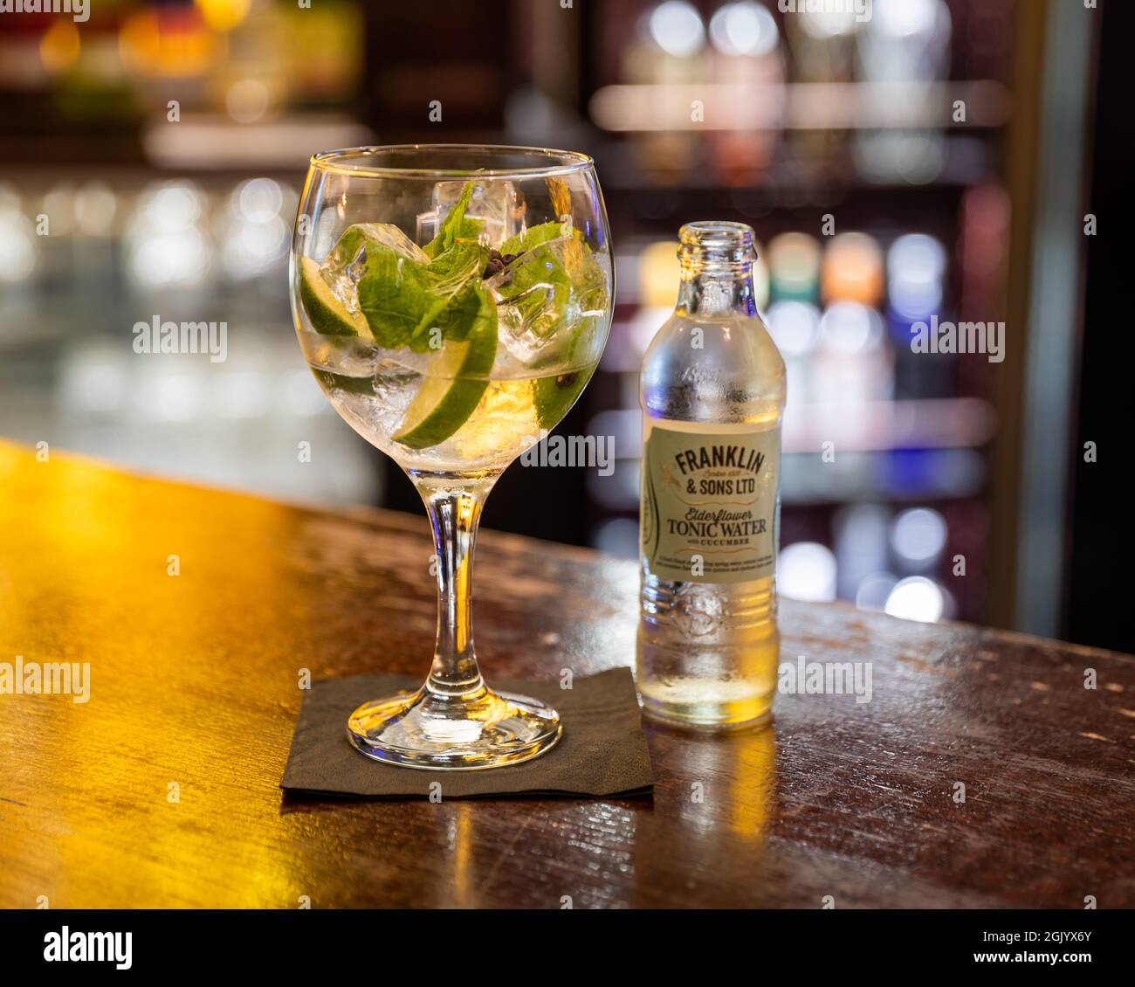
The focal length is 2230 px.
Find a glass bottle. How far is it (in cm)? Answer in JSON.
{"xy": [711, 494], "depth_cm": 76.7}
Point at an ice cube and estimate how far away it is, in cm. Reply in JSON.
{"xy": [546, 295], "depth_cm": 71.3}
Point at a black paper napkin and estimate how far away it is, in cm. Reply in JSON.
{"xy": [560, 770], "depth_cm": 73.7}
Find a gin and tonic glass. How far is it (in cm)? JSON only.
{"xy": [454, 376], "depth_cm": 70.1}
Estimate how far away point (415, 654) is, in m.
0.869
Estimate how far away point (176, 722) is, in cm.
77.9
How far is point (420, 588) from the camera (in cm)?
95.7
